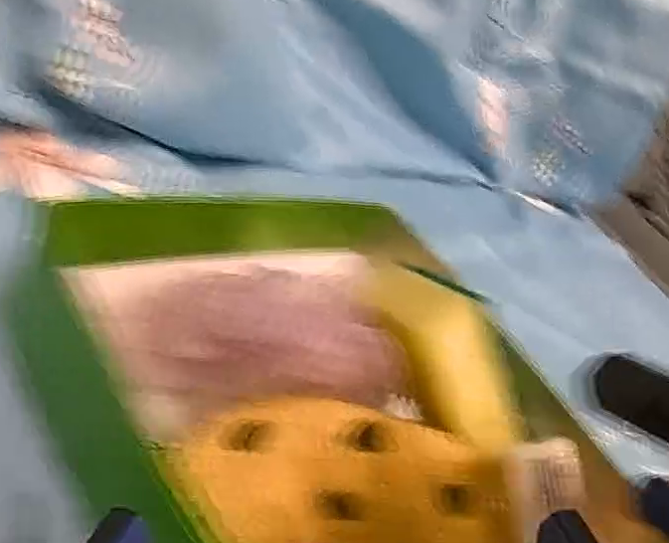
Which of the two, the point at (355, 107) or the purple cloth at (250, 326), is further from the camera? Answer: The point at (355, 107).
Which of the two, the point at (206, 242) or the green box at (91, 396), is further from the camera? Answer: The point at (206, 242).
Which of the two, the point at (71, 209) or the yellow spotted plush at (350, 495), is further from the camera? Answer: The point at (71, 209).
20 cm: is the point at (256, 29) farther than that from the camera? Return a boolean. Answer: True
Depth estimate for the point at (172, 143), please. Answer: 42.9 cm.
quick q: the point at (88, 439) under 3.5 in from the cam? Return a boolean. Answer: False
